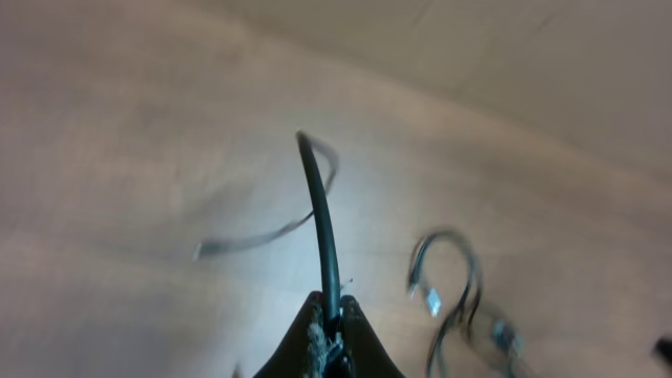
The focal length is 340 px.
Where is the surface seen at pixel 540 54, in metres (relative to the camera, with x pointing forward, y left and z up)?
(0.479, -0.287, 0.192)

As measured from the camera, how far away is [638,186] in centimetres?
69.2

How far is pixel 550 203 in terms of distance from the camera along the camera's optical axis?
2.017 ft

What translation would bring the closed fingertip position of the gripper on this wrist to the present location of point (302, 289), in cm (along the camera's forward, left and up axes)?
(36.2, 4.5, -10.0)

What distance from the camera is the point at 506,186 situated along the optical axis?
1.951 ft

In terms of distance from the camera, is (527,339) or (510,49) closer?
(510,49)

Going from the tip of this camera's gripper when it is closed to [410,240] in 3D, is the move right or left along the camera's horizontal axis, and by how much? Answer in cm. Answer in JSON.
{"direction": "right", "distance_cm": 11.1}

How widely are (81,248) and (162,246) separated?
3.41 inches

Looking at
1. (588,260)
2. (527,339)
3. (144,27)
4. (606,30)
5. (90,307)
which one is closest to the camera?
(90,307)

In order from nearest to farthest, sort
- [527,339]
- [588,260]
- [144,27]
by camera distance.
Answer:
[144,27] < [527,339] < [588,260]

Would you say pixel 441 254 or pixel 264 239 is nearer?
pixel 264 239

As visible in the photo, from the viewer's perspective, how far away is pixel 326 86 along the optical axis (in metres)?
0.538

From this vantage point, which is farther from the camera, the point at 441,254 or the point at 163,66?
the point at 441,254

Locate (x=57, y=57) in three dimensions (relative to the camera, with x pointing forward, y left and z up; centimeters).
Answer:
(43.7, 36.2, 17.2)

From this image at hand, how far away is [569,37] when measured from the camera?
1.453ft

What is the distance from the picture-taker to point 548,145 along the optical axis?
64.6 centimetres

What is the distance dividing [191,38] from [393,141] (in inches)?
13.35

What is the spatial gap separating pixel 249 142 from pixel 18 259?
0.962 feet

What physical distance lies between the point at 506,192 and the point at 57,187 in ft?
2.156

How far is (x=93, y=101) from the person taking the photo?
0.437 metres

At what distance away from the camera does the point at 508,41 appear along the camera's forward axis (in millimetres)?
469

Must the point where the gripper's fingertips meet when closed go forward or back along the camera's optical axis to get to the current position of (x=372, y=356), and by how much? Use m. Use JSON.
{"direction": "back", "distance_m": 0.035}

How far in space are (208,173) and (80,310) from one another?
211 mm

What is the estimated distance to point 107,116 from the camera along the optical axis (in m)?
0.437

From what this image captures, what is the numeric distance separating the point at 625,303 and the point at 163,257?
0.771 meters

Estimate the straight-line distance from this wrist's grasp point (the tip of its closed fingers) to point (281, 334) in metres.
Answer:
0.380

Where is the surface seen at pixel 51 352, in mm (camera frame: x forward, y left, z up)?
(367, 310, -176)
